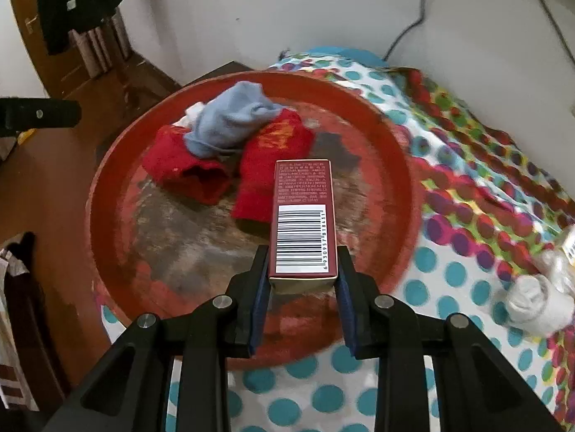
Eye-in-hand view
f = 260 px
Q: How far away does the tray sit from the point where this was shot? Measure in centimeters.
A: 21.4cm
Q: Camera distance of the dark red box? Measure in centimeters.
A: 11.4cm
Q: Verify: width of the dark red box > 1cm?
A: yes
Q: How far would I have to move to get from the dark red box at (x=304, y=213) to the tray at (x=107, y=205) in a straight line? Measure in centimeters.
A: 23.2cm
